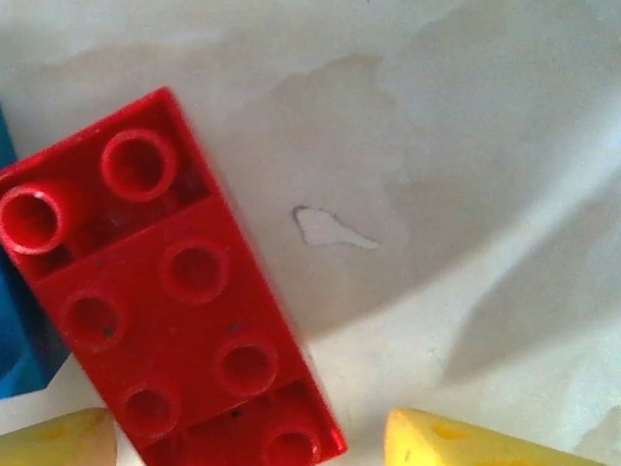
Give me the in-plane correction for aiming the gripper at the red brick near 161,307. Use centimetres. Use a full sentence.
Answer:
You point straight at the red brick near 161,307 after moving 1.3 cm left and 3.4 cm up.
